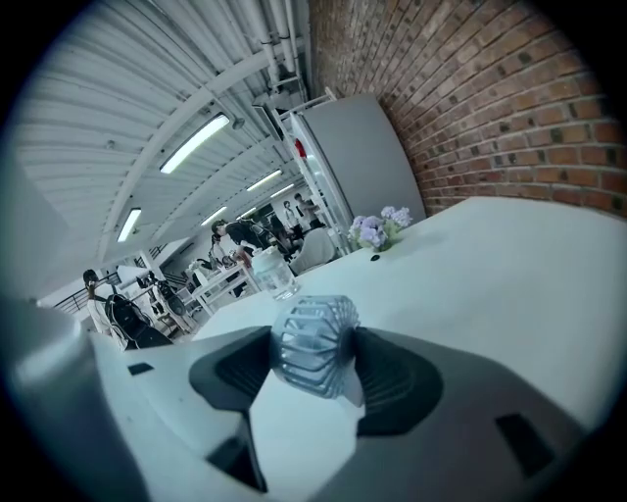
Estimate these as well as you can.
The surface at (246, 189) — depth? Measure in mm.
4295 mm, roughly.
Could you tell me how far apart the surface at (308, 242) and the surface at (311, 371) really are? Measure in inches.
I'd say 46.2 in.
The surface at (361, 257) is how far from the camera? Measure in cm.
44.4 cm or so.
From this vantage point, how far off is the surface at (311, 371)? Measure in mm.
Its depth is about 73 mm.
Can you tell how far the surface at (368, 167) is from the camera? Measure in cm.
78.3 cm from the camera.
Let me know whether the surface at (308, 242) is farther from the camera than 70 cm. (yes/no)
yes
